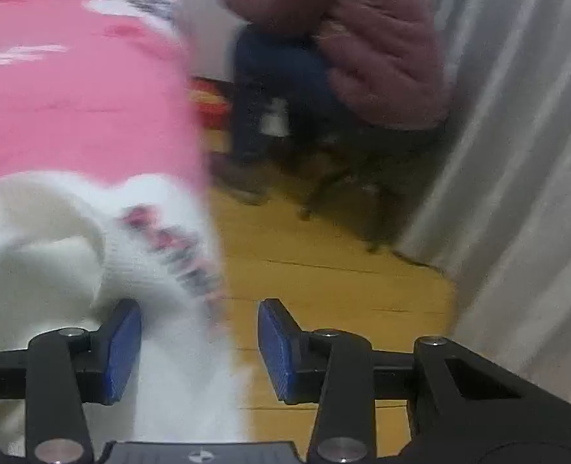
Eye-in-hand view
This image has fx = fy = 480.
| closer one (point (537,194), point (447,300)) | point (537,194) |
| depth order point (273,25) vs point (404,295) - farther | point (404,295) |
| point (273,25) → point (531,86) length (cm) | 61.8 |
| point (531,86) camera distance (cm) | 99.7 |
| point (68,162) depth (from camera) (cm) | 30.2 |
